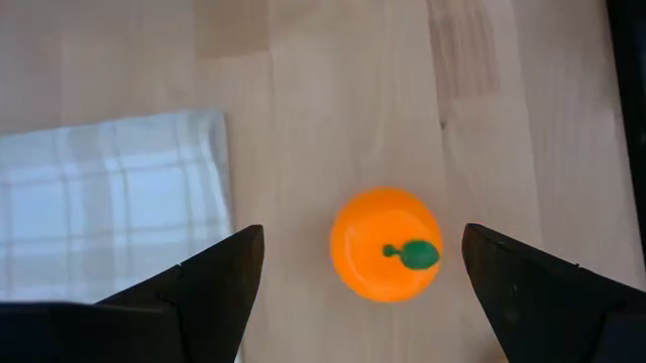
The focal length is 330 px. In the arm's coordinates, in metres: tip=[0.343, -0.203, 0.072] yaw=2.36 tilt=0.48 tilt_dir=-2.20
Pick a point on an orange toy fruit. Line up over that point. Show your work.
Orange toy fruit: at (385, 238)
Spot straight below the gripper: (355, 238)
Offset right in the image ≈ 0.012 m
Offset up in the image ≈ -0.001 m
Image right, in the arm's axes = (cos(yaw), sin(yaw)) = (cos(2.36), sin(2.36)) = (-0.710, 0.704)
Image up, in the arm's axes = (-sin(yaw), cos(yaw)) = (-0.704, -0.710)
Move = offset right · image right + offset up · image up = 0.012 · (-0.710, 0.704) + (-0.001) · (-0.704, -0.710) = (-0.008, 0.009) m
New position = tip + move = (0.343, -0.203) + (-0.008, 0.009) = (0.335, -0.194) m
Length of the move = √((-0.008)² + 0.009²) = 0.012 m
Lined up before moving (within 0.02 m)? 0.012 < 0.02, so yes
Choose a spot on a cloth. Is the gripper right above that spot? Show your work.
Cloth: at (115, 185)
Spot straight below the gripper: (355, 238)
Offset right in the image ≈ -0.139 m
Offset up in the image ≈ 0.028 m
Image right, in the arm's axes = (cos(yaw), sin(yaw)) = (cos(2.36), sin(2.36)) = (-0.710, 0.704)
Image up, in the arm's axes = (-sin(yaw), cos(yaw)) = (-0.704, -0.710)
Move = offset right · image right + offset up · image up = -0.139 · (-0.710, 0.704) + 0.028 · (-0.704, -0.710) = (0.079, -0.118) m
New position = tip + move = (0.343, -0.203) + (0.079, -0.118) = (0.422, -0.321) m
Length of the move = √(0.079² + (-0.118)²) = 0.142 m
Lined up (within 0.02 m)? 0.142 ≥ 0.02, so no
